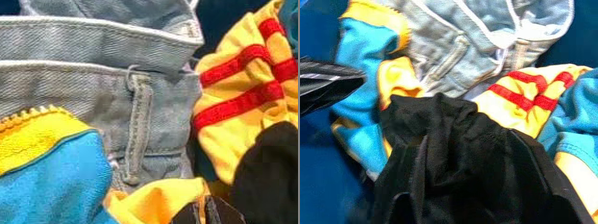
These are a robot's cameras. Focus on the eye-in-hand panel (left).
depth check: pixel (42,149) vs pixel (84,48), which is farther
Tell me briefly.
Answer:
My answer is pixel (84,48).
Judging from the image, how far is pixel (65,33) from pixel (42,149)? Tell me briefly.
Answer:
I'd say 58 mm.
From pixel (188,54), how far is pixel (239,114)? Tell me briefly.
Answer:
About 62 mm apart.
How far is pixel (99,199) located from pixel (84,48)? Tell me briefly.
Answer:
Just about 72 mm.
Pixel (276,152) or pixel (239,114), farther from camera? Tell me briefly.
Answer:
Pixel (239,114) is farther.
